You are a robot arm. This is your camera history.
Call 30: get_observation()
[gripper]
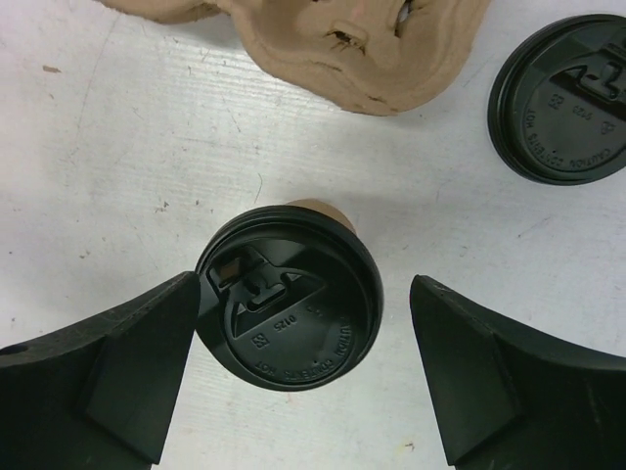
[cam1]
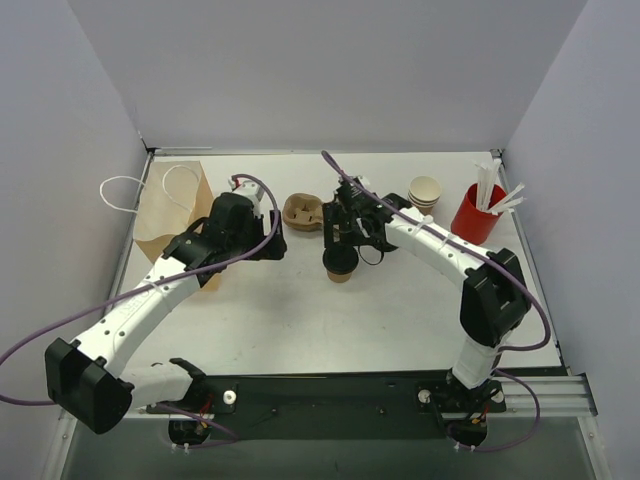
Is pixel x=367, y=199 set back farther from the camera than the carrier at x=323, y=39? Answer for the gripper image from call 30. Yep
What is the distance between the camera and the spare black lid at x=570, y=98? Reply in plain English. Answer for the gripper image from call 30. Depth: 202 millimetres.
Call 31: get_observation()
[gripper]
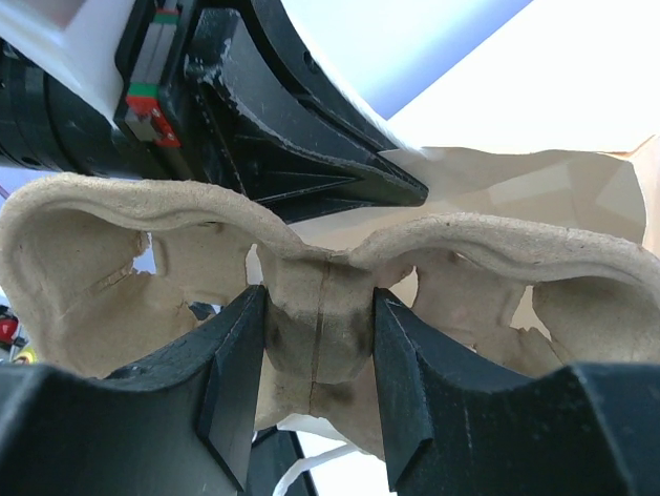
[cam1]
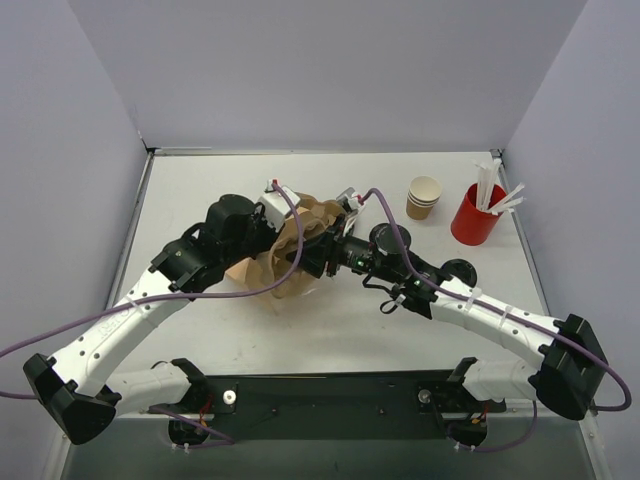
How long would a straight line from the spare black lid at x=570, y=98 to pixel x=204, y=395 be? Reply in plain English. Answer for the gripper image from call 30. Straight line: 326 millimetres.
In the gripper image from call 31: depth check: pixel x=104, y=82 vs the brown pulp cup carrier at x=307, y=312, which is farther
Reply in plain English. It's the brown pulp cup carrier at x=307, y=312.
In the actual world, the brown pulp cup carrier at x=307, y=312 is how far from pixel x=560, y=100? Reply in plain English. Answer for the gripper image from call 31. roughly 518 millimetres
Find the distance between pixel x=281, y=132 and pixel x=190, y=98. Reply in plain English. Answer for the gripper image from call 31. It comes to 33 millimetres.
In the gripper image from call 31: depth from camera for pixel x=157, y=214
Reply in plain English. Pixel x=157, y=214 sits about 117 millimetres away.
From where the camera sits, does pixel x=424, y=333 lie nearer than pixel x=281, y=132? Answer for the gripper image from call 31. Yep
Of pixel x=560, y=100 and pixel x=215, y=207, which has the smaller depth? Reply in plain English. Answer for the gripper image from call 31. pixel x=215, y=207
